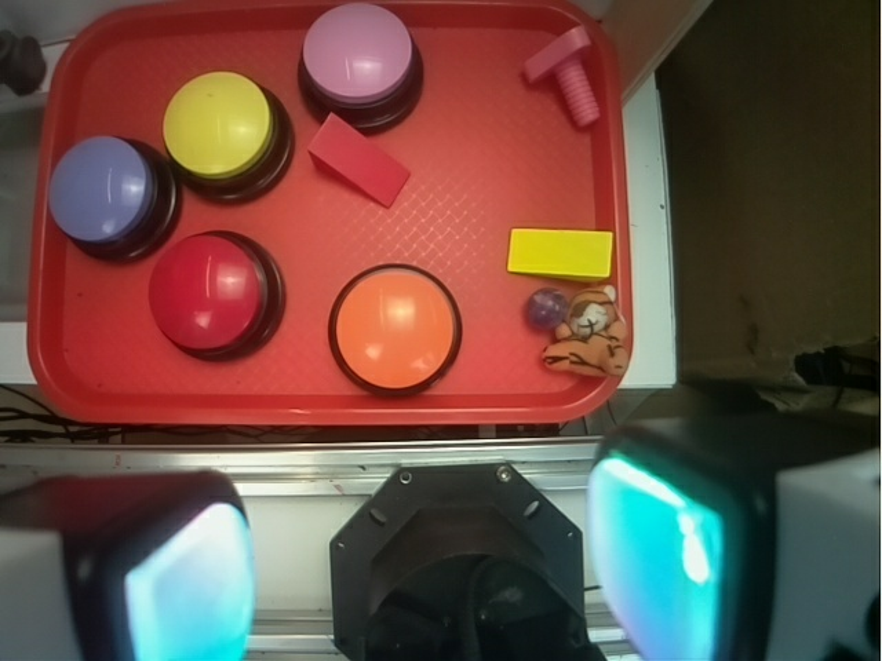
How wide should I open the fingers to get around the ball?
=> approximately 26 mm
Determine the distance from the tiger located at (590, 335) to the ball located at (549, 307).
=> approximately 31 mm
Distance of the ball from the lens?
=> approximately 293 mm
